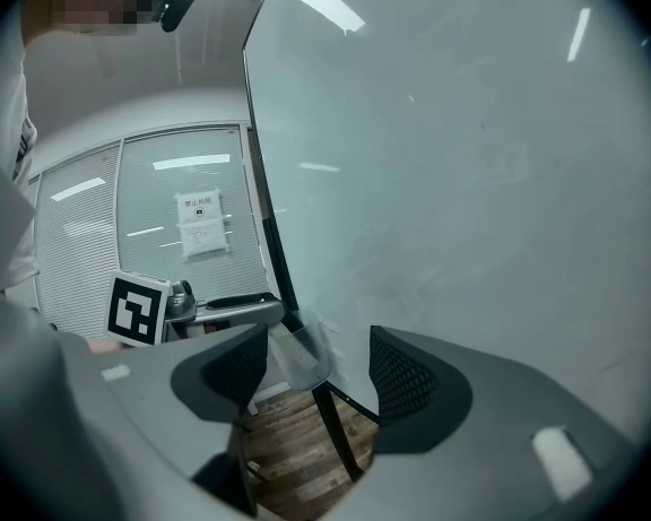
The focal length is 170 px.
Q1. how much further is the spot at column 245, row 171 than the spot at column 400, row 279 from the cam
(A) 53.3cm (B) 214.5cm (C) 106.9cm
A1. (C)

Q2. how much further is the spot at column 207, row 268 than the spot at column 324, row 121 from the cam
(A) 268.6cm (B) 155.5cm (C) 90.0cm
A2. (C)

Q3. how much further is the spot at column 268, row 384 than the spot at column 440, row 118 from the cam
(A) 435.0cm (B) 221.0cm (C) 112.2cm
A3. (C)

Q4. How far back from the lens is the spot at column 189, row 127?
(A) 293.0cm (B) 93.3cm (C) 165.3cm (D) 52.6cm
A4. (B)

